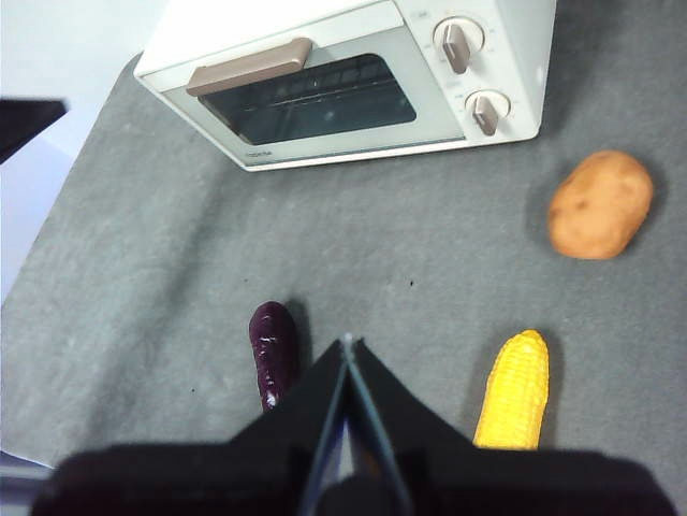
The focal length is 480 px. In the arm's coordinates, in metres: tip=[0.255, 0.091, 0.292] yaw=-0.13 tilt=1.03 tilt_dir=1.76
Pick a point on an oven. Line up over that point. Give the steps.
Oven: pixel (345, 74)
Going straight down, the gripper lands at: (532, 491)
Offset right in the image ≈ -0.071 m
Offset up in the image ≈ 0.318 m
Image right, in the arm's axes = (cos(yaw), sin(yaw)) = (cos(-0.13), sin(-0.13)) = (0.992, -0.130)
Image up, in the arm's axes = (-sin(yaw), cos(yaw)) = (0.130, 0.992)
Move = offset right × image right + offset up × image up = -0.071 × (0.992, -0.130) + 0.318 × (0.130, 0.992) = (-0.029, 0.325) m
New position = tip + move = (0.255, 0.091) + (-0.029, 0.325) = (0.226, 0.416) m
Length of the move = √((-0.029)² + 0.325²) = 0.326 m
Already lined up (within 0.02 m)? 0.326 ≥ 0.02, so no
